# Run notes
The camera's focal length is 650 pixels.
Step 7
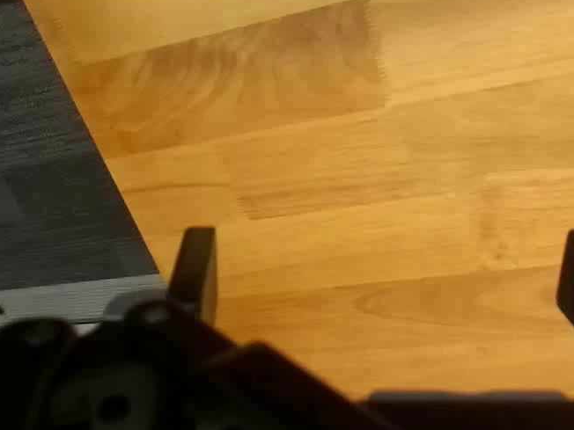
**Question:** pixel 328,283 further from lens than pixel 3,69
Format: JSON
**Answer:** {"result": false}

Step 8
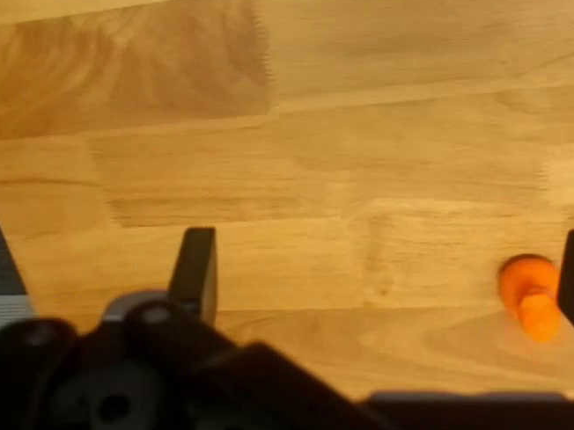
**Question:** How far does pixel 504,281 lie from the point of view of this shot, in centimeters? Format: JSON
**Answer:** {"result_cm": 41.1}

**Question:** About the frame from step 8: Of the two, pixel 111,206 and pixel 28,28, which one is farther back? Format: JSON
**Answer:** {"result": "pixel 111,206"}

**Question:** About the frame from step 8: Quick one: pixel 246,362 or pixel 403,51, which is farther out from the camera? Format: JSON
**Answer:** {"result": "pixel 403,51"}

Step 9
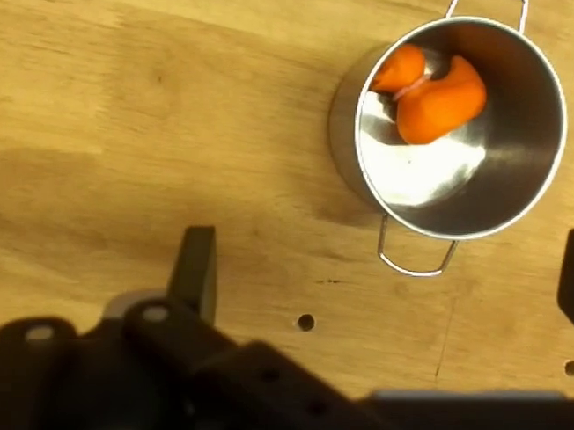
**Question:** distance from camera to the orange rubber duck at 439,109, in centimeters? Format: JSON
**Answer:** {"result_cm": 32.0}

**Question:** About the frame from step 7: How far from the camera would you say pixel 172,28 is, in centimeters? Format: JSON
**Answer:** {"result_cm": 42.3}

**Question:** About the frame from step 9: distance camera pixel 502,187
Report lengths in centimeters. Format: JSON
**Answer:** {"result_cm": 31.6}

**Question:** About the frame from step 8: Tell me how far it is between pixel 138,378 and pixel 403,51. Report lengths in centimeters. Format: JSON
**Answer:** {"result_cm": 29.0}

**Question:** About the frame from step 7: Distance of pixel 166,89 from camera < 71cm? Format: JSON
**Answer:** {"result": true}

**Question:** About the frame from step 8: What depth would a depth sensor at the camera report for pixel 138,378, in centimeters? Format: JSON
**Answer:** {"result_cm": 11.3}

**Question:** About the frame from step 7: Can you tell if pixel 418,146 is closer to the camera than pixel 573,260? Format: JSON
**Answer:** {"result": false}

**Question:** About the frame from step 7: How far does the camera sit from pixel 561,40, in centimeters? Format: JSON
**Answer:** {"result_cm": 38.7}

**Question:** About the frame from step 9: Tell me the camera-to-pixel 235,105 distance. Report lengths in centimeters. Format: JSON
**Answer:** {"result_cm": 32.7}

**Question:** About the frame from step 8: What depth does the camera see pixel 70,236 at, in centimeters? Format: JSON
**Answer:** {"result_cm": 47.0}

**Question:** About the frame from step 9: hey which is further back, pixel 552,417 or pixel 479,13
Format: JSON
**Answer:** {"result": "pixel 479,13"}

